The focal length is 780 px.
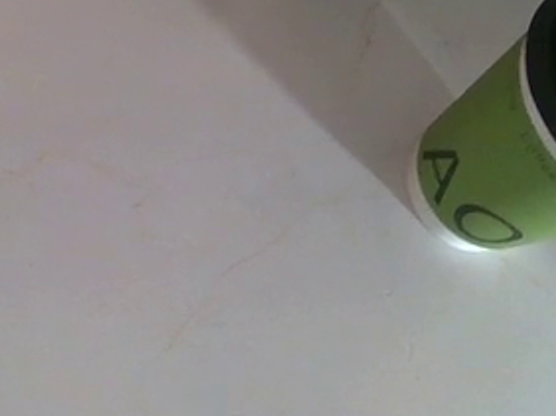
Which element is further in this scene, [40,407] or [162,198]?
[162,198]

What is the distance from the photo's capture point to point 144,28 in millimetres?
334

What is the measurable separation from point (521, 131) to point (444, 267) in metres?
0.101

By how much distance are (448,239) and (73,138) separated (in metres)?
0.167

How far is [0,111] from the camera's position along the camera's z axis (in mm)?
298

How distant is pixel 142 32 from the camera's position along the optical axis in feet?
1.091

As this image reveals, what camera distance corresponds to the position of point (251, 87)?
0.345 meters

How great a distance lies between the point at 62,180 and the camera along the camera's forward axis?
0.299m

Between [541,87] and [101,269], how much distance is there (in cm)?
16.8

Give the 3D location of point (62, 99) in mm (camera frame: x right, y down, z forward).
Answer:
(-88, -44, 309)

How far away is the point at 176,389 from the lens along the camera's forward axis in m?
0.291

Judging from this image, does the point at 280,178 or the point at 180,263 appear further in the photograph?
the point at 280,178

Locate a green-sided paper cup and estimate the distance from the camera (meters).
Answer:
(493, 170), 0.288 meters

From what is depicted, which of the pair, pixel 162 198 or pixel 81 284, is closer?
pixel 81 284

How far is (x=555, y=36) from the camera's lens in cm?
26.4

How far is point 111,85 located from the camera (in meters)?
0.319

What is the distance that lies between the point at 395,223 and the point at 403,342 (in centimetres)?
5.2

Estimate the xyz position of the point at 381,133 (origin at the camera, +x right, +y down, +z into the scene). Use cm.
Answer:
(4.6, -3.4, 36.3)
